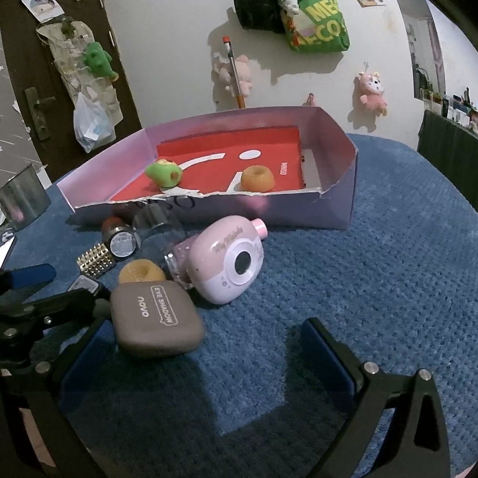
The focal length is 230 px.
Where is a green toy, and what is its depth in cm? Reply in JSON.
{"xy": [164, 174], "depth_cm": 26.4}
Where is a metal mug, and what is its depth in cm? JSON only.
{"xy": [18, 200], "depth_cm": 33.5}
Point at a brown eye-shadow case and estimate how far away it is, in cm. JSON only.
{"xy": [156, 318], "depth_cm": 11.5}
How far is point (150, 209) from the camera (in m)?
0.18
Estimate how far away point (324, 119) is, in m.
0.23
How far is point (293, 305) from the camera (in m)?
0.13
